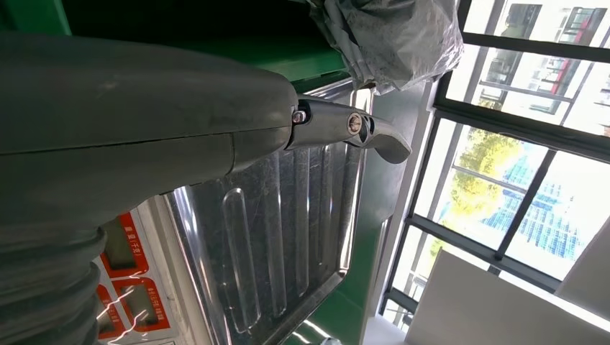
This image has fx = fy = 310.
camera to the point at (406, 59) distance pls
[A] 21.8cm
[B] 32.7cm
A
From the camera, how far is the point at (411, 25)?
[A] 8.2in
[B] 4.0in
A
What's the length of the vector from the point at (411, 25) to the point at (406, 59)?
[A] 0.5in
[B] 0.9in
B
